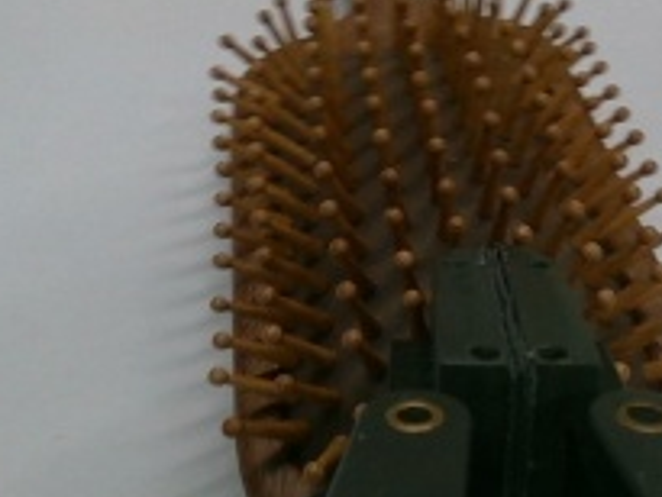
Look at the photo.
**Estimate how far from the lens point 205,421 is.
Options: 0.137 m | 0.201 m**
0.137 m

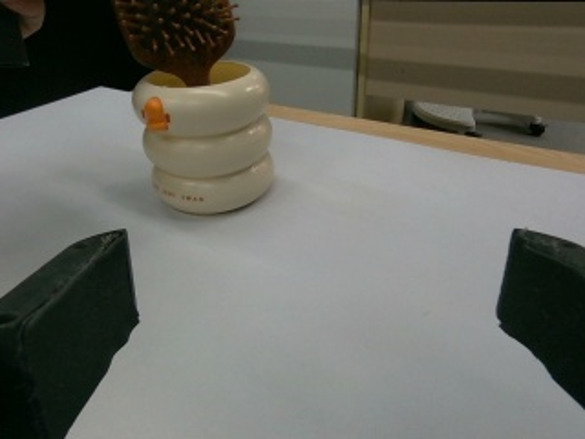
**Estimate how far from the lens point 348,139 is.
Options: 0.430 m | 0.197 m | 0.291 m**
0.430 m

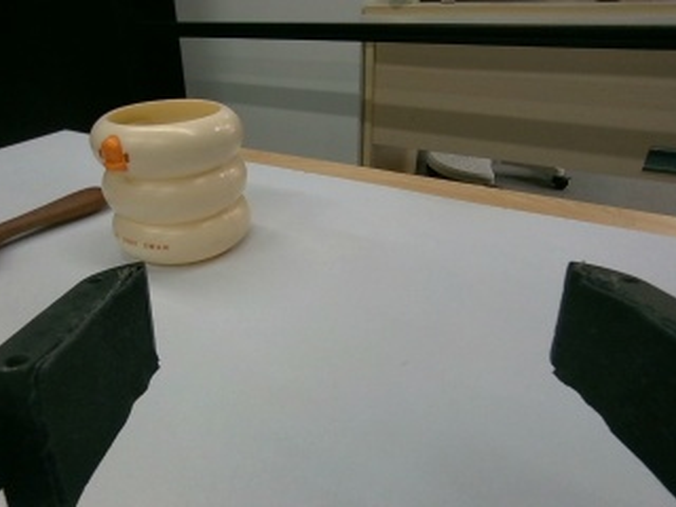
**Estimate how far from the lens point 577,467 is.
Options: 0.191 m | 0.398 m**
0.191 m

